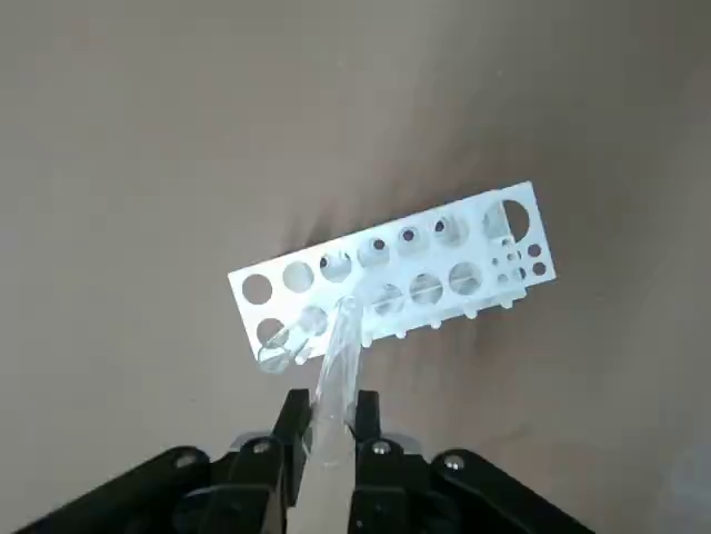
Please, the length of the rack near column 388, row 278? 22.1 cm.
Would the rack near column 388, row 278 go between two walls 20 cm apart? Yes.
Identify the one closer to the camera: the rack near column 388, row 278 or the tube near column 337, row 373. The tube.
